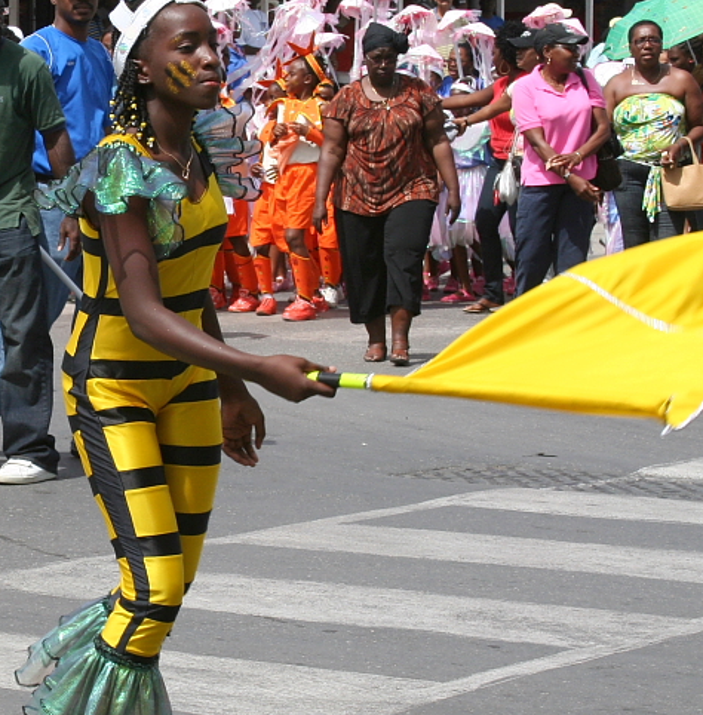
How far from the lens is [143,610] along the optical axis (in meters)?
4.54

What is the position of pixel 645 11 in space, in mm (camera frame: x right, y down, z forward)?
(2071, -2435, 13917)

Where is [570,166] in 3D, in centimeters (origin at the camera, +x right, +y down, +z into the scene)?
(142, -124, 1281)

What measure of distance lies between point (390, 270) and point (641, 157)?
1932 millimetres

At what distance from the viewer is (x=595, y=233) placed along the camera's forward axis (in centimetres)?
2303

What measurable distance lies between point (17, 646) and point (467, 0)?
2270cm

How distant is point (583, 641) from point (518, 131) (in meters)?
7.49

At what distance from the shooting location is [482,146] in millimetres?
15541

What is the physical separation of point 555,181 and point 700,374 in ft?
28.6

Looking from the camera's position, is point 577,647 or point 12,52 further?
point 12,52

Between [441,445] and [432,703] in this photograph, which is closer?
[432,703]

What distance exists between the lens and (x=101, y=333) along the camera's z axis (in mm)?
4627

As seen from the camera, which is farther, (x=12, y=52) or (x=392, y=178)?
(x=392, y=178)

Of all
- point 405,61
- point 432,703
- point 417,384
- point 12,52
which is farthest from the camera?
point 405,61

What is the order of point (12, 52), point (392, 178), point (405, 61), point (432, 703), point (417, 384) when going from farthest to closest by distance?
1. point (405, 61)
2. point (392, 178)
3. point (12, 52)
4. point (432, 703)
5. point (417, 384)

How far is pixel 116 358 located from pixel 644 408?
4.07ft

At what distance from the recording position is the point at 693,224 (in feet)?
43.9

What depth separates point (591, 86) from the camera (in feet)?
43.4

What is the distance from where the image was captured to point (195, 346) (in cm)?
433

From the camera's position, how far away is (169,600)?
4.57m

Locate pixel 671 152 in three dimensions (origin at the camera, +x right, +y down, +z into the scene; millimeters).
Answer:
(2088, -1342, 12903)

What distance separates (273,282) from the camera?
15.8 metres

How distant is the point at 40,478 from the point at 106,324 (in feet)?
15.3
